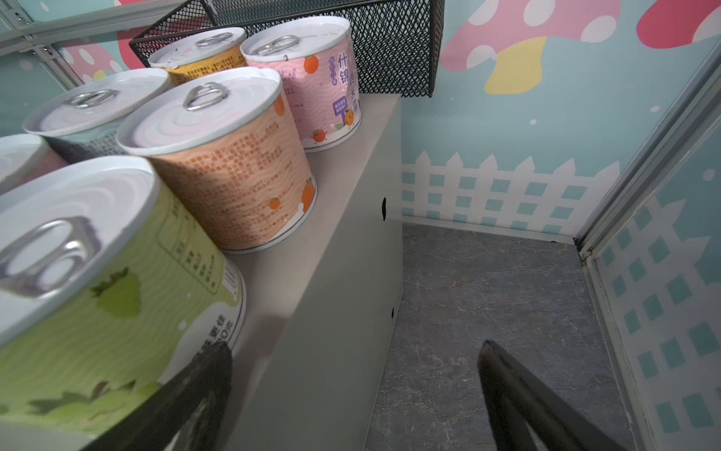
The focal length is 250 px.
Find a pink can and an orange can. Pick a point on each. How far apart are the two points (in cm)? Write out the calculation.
Pink can: at (312, 78), depth ≈ 15.6 cm
Orange can: at (226, 167), depth ≈ 10.4 cm
Gap in the image plane ≈ 6.6 cm
Depth gap = 15.6 - 10.4 = 5.2 cm
Total distance = √(gap in the image plane² + depth gap²) = √(6.6² + 5.2²) = 8.4 cm
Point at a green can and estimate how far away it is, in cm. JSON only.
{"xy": [98, 292], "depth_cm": 6.0}
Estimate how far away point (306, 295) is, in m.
0.120
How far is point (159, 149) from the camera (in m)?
0.093
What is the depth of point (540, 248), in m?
0.496
